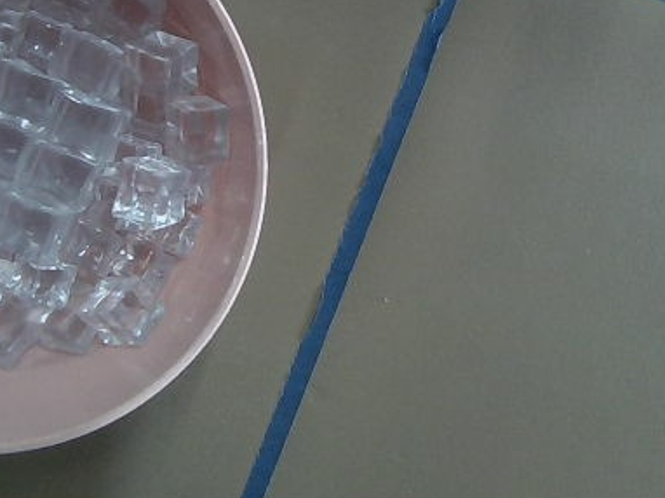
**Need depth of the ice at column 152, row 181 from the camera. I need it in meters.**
0.319 m

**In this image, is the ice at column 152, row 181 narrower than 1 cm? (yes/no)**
no

